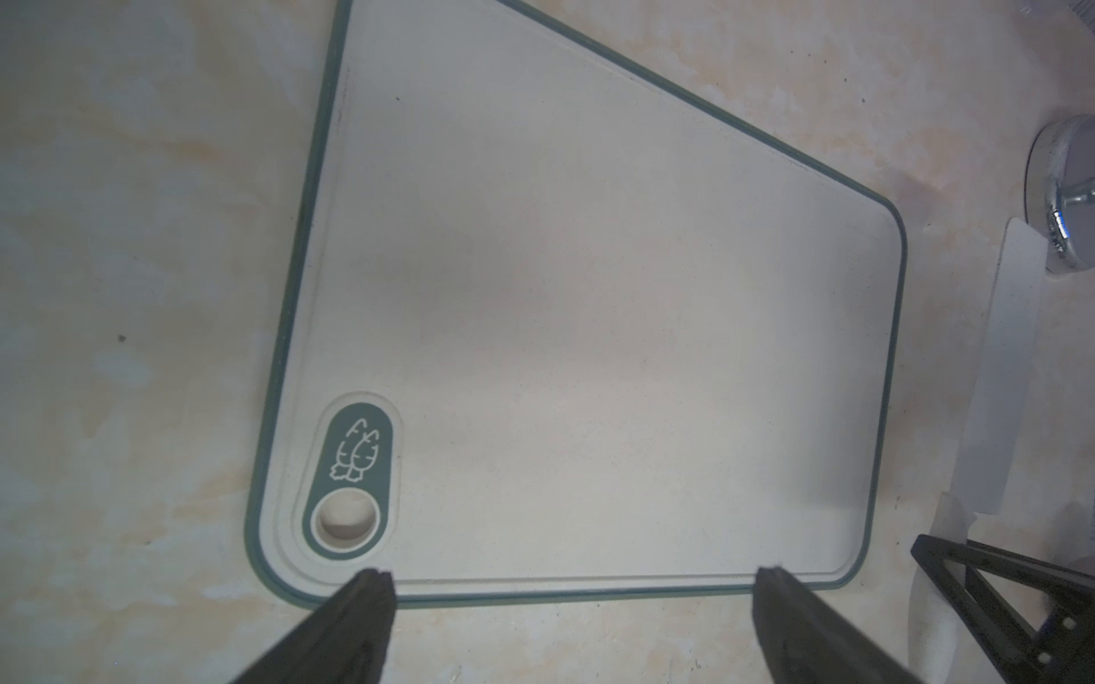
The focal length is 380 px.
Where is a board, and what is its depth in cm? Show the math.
Location: (593, 326)
Endpoints: (548, 600), (623, 58)
Size in pixels = sqrt((623 - 548)^2 + (600 - 58)^2) = 547 px
Actual size: about 28.8 cm
Distance = focal length * actual size / size in pixels = 380 * 28.8 / 547 = 20.0 cm
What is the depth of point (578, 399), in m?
0.212
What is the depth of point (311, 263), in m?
0.166
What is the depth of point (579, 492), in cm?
21.3
